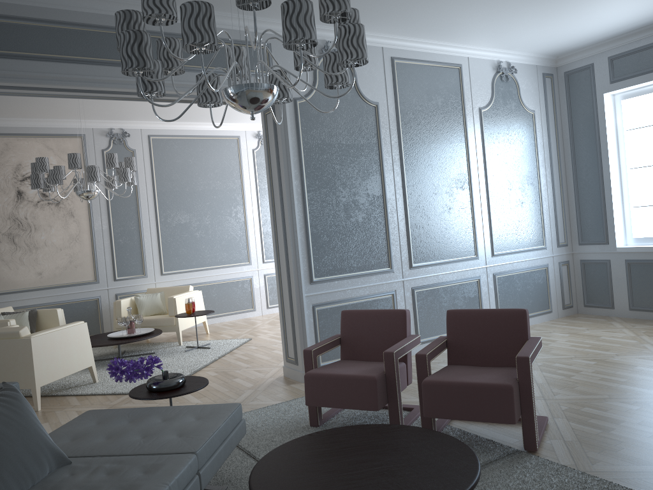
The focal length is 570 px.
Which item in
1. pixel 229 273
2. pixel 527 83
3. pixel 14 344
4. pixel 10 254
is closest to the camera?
pixel 14 344

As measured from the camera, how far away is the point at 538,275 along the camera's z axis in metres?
5.79

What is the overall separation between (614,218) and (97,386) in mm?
5106

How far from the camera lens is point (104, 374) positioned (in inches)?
203

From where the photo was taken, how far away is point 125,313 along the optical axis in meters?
6.53

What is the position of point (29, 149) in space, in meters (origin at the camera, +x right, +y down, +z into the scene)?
(-3.49, -1.00, 6.64)

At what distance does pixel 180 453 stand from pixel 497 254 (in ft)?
13.3

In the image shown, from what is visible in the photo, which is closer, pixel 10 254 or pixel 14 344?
pixel 14 344

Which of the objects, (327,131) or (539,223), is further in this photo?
(539,223)

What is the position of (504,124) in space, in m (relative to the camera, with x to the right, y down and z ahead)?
(1.76, -1.10, 5.60)

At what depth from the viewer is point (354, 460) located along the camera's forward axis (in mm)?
2227

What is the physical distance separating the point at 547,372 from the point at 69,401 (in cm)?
359

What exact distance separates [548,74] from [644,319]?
8.77 feet

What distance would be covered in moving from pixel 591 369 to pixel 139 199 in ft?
18.3

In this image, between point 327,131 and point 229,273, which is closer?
point 327,131

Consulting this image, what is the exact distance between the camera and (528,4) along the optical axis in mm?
4370

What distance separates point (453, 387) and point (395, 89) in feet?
9.61

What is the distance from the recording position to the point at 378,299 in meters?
4.71

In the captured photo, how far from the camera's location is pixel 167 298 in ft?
22.6

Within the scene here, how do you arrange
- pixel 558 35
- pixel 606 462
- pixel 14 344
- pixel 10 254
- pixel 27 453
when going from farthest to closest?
pixel 10 254 → pixel 558 35 → pixel 14 344 → pixel 606 462 → pixel 27 453

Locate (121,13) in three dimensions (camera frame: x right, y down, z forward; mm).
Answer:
(-783, -846, 2161)

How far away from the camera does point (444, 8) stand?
4.30m

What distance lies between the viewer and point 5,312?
6.05m
